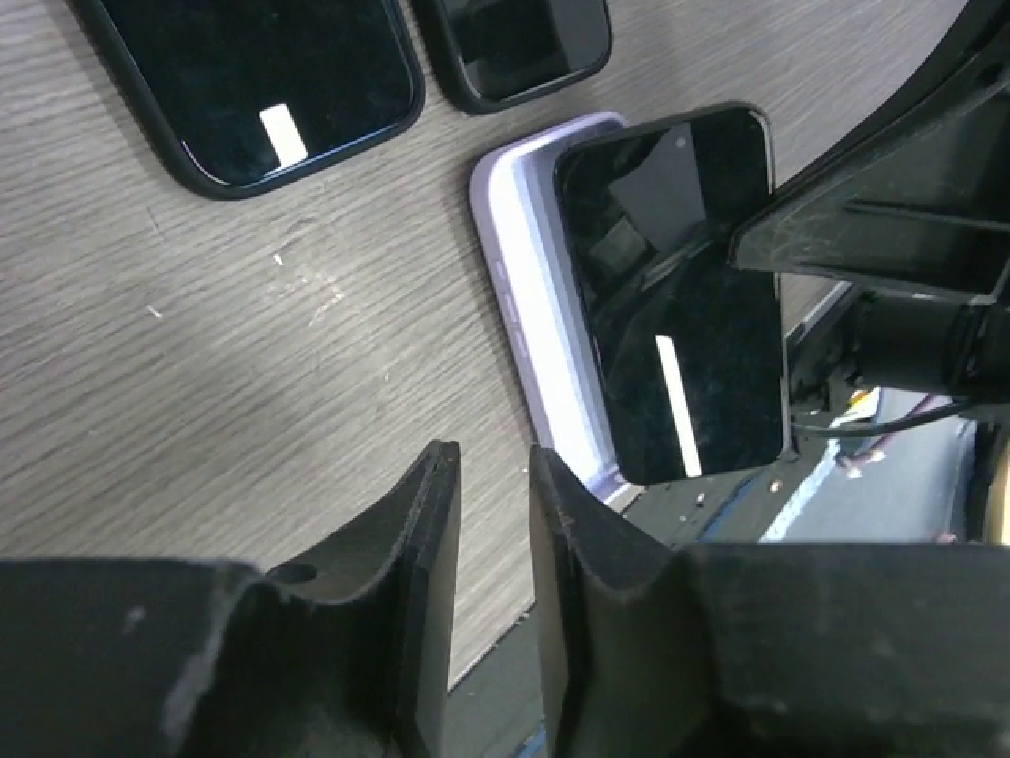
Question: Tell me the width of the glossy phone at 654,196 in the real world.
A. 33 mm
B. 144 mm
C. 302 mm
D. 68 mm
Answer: D

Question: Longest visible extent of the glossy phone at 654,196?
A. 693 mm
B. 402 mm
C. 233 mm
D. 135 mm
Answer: D

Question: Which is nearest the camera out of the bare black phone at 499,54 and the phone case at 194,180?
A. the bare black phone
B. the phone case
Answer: B

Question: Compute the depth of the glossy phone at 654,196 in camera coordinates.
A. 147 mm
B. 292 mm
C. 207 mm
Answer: C

